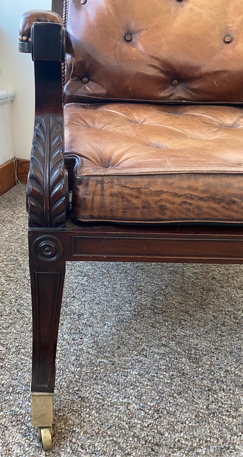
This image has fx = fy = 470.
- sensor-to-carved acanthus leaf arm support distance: 782 mm
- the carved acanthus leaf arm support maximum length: 333 mm
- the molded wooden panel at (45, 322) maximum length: 194 mm
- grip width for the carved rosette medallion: 50 mm
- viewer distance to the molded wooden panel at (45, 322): 812 mm
